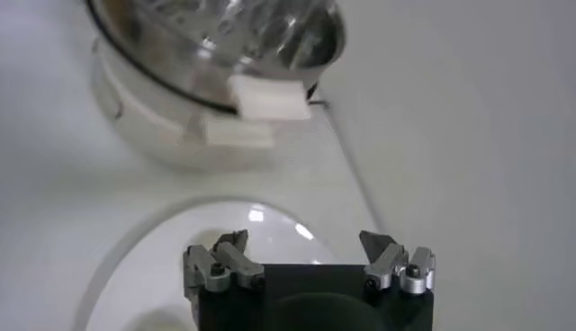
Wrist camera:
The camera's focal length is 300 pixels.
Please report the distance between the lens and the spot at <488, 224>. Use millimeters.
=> 386 millimeters
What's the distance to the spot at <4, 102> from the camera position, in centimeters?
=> 34.6 centimeters
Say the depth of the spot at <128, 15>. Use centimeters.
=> 29.5 centimeters
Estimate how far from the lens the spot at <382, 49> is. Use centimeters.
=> 53.6 centimeters
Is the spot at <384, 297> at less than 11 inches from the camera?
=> yep
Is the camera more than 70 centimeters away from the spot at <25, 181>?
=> nope
